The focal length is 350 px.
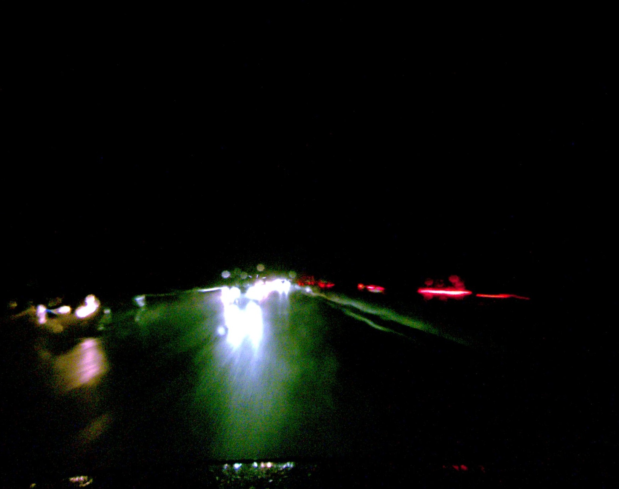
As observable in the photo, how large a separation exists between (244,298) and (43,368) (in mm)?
21510

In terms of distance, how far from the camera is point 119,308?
12888 mm

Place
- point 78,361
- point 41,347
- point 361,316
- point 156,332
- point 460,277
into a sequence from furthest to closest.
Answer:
point 460,277 → point 361,316 → point 156,332 → point 41,347 → point 78,361

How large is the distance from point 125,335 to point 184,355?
4597 mm

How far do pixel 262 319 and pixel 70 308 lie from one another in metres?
7.28

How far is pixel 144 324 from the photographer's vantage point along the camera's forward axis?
541 inches

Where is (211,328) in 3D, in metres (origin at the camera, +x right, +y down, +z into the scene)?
(-3.67, 3.13, 12.51)

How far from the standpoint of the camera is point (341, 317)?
15.4 m

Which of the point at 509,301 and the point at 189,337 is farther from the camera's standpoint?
the point at 509,301

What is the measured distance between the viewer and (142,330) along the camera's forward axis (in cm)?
1203

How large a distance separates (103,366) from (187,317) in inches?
394

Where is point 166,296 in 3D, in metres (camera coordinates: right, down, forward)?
(-18.45, 6.62, 43.04)

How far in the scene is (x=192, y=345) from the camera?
902 cm

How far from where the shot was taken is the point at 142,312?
15.0 m

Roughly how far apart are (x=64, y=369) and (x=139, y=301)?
8.64m

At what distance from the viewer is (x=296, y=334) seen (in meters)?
10.4

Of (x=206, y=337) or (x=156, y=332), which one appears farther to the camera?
(x=156, y=332)

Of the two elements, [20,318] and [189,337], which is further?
[20,318]

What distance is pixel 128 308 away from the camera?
1364cm

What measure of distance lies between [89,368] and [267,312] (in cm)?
1176

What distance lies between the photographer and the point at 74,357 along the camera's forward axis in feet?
25.4

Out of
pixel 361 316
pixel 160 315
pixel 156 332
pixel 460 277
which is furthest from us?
pixel 460 277

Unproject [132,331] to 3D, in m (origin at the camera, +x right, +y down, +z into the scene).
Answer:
(-6.53, 3.17, 12.04)
